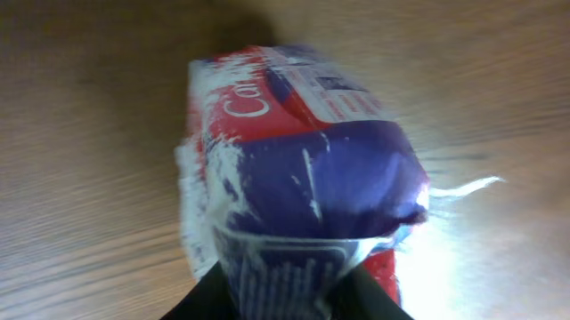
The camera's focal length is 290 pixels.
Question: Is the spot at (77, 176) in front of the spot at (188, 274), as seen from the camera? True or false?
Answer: true

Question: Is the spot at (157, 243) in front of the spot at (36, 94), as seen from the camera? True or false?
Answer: false

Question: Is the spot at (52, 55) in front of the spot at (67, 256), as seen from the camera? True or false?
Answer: true

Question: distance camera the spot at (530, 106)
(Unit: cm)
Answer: 20.6

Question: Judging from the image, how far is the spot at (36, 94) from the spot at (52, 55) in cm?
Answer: 2.3

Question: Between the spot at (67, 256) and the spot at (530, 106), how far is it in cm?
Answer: 33.1

